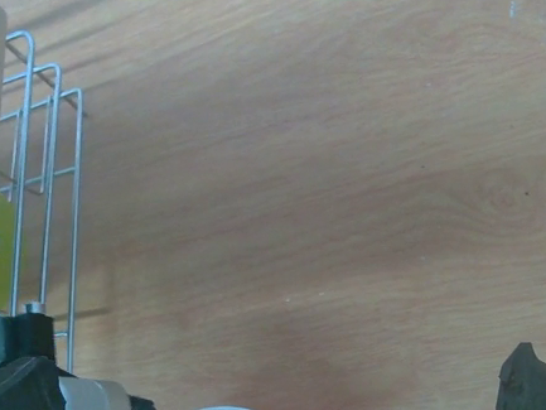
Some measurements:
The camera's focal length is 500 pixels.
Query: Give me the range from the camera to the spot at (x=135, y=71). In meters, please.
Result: 0.374 m.
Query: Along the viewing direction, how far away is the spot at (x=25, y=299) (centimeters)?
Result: 34.9 cm.
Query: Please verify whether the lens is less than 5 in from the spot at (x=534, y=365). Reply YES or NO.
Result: YES.
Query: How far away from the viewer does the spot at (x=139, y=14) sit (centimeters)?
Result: 38.9 cm.
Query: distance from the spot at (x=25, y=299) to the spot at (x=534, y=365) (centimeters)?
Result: 34.7 cm.
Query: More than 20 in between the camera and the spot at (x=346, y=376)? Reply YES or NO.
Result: NO.
